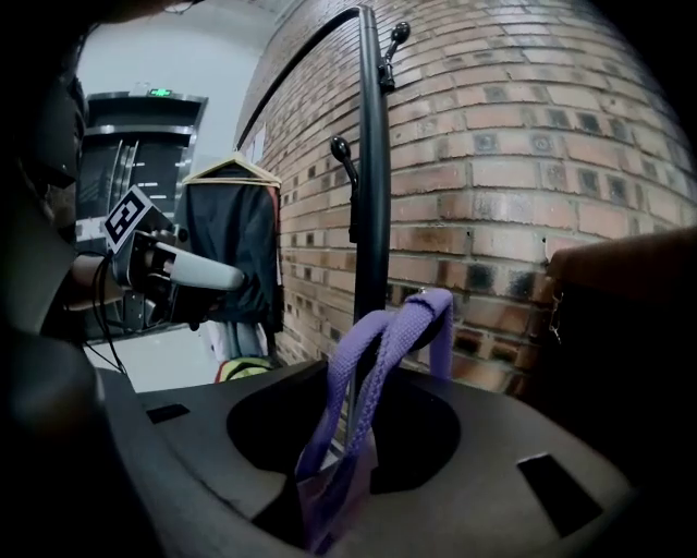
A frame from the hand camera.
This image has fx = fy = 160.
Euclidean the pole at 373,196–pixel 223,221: 74 centimetres
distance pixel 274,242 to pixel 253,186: 28 centimetres
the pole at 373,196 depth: 11 centimetres
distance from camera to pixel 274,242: 68 centimetres
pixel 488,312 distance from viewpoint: 24 centimetres
